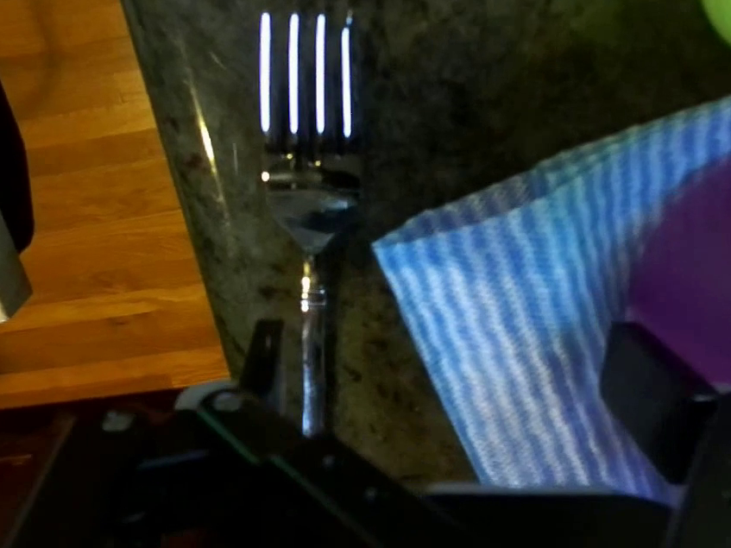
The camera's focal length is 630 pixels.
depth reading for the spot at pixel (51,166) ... 1150 mm
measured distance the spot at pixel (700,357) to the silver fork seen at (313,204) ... 105 mm
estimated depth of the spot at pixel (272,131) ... 171 mm
